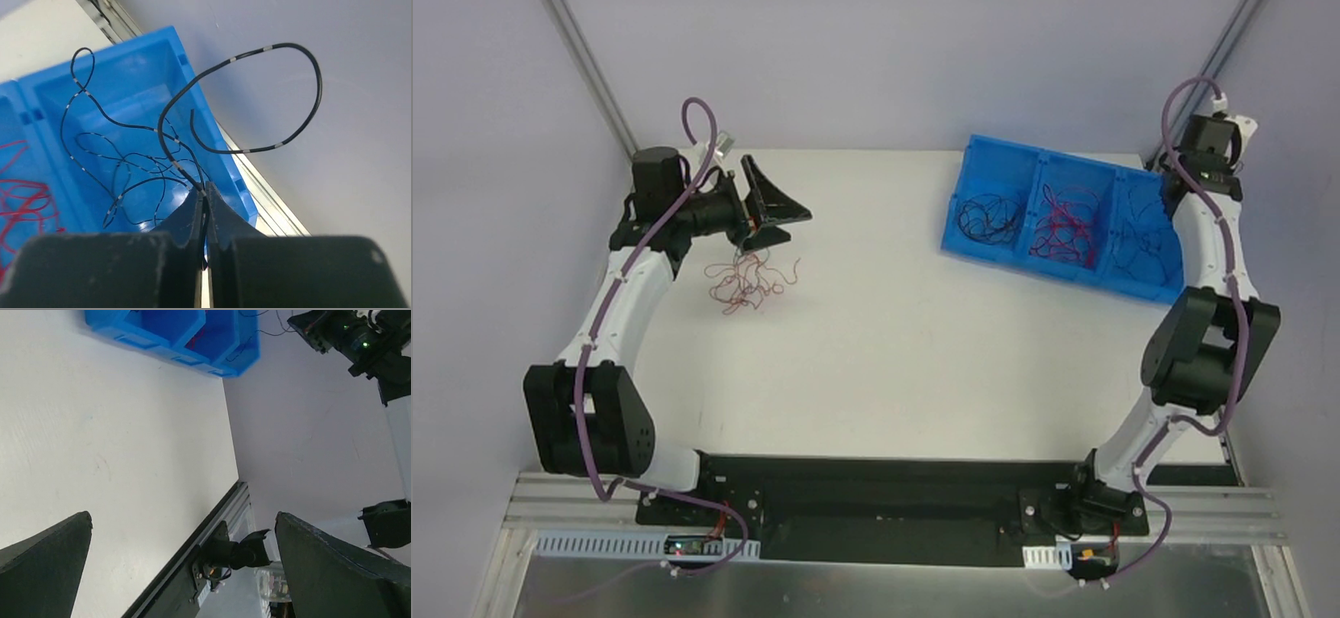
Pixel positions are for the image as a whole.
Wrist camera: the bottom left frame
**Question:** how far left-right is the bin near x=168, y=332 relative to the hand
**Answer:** Probably 2.7 cm left.

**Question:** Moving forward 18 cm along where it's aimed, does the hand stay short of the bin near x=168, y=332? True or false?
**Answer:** True.

